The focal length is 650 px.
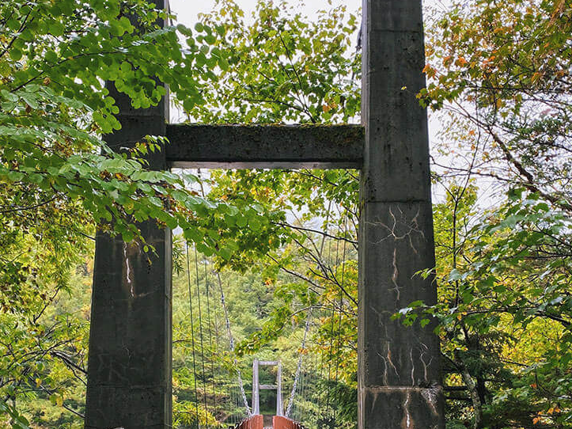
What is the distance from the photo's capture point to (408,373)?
14.8ft

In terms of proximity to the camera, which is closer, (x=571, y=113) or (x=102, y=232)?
(x=102, y=232)

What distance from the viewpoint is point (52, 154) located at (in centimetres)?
207

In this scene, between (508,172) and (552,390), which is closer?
(552,390)

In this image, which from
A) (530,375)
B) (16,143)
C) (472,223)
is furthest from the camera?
(472,223)

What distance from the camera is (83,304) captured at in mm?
16603

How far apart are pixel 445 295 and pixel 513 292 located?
56.9 inches

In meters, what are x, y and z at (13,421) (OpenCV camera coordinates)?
(-0.88, 0.67, 2.03)

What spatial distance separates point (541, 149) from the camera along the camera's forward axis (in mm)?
5985

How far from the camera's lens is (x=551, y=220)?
2.82 metres

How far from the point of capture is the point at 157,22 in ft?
11.8

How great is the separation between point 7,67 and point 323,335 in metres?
6.48

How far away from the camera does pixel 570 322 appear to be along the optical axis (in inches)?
134

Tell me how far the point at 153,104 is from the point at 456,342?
3813mm

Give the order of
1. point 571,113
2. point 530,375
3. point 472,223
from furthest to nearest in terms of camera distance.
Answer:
point 472,223 > point 571,113 > point 530,375

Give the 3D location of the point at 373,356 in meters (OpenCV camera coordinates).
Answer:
(0.62, 1.01, 4.55)

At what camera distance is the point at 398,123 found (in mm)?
4896

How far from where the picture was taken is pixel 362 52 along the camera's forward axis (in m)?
5.34

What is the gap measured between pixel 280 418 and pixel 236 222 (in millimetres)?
15224

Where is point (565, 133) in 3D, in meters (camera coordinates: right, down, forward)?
(2.45, -0.70, 5.92)

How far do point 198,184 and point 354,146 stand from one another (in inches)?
89.2

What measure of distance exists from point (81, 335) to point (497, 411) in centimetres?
349
